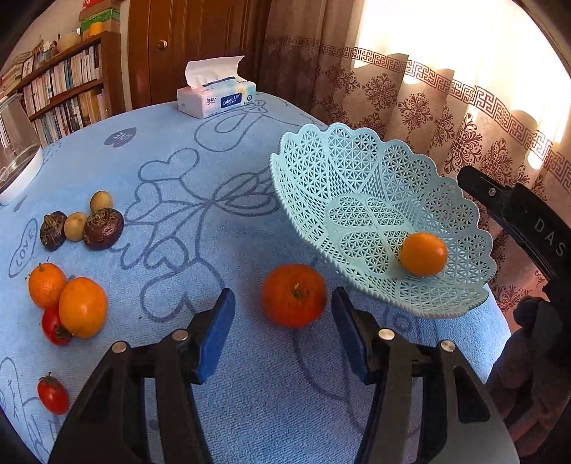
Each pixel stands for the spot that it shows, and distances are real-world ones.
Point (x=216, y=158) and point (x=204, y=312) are 19.4 cm apart.
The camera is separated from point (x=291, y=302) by 11.4 cm.
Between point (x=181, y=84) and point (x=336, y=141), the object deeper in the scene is point (x=181, y=84).
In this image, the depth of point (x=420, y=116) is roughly 48.0 cm.
